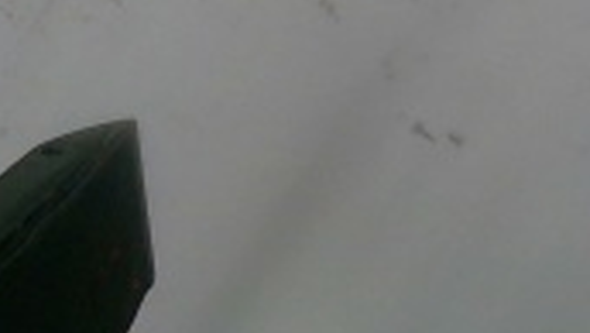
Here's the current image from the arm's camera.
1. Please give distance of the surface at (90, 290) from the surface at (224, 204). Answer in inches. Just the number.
5.7
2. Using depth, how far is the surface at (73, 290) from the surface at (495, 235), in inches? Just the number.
6.7
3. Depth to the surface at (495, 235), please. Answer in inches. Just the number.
8.9
